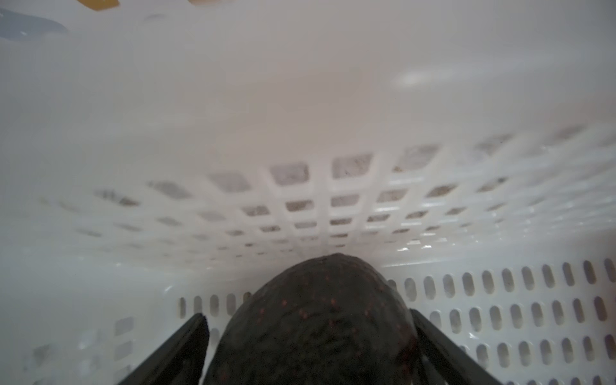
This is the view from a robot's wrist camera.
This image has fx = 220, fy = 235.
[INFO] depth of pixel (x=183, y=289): 12 cm
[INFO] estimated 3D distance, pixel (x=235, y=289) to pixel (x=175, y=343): 4 cm
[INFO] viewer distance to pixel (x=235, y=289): 12 cm
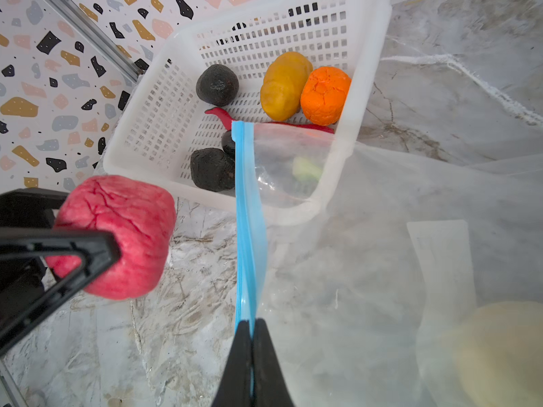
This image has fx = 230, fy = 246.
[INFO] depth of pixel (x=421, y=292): 22 cm
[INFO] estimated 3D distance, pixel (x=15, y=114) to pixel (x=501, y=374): 84 cm
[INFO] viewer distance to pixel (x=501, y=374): 18 cm
